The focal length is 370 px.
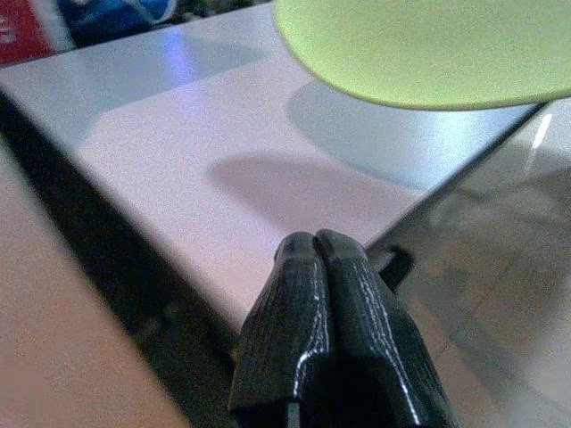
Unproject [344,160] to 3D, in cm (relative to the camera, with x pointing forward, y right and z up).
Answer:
(24.4, 3.8, 3.7)

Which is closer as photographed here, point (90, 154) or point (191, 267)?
point (191, 267)

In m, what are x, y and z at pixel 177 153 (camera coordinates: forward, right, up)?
(0.273, -0.083, 0.046)

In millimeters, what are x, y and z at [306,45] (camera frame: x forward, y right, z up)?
(215, 11, 100)

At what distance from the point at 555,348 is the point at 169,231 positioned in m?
1.018

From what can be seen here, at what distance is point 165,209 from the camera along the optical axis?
220mm

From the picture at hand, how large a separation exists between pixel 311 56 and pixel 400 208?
0.101 m

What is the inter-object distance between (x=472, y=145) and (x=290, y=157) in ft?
0.407

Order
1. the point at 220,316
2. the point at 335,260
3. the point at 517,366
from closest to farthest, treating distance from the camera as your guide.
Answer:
the point at 335,260
the point at 220,316
the point at 517,366

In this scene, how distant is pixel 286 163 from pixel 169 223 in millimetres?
87

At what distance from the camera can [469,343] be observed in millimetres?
890

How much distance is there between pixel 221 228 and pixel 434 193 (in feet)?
0.410

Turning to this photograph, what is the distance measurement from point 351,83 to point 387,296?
0.149 metres

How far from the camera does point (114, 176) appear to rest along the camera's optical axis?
256 millimetres

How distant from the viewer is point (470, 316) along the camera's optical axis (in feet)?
3.093

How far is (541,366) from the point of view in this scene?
0.840m

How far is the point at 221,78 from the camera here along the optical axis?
407mm

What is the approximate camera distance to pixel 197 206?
0.719ft

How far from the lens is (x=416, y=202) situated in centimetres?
20.4

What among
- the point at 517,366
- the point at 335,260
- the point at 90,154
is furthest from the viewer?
the point at 517,366

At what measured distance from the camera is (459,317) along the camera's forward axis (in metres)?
0.943

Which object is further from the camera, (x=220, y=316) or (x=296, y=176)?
(x=296, y=176)

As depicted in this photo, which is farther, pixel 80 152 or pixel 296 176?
pixel 80 152
